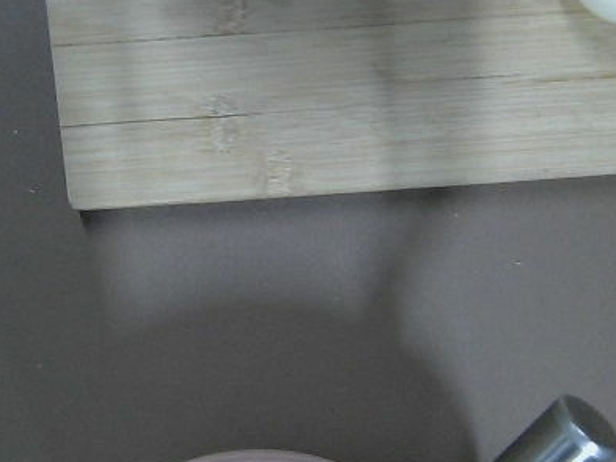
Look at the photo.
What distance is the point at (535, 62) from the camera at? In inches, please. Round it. 11 inches
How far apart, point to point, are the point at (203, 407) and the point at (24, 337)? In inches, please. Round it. 3 inches
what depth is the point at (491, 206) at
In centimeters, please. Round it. 31 centimeters
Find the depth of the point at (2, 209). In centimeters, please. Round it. 30 centimeters
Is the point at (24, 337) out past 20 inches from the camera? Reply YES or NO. NO
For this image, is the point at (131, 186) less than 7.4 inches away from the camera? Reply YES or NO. NO
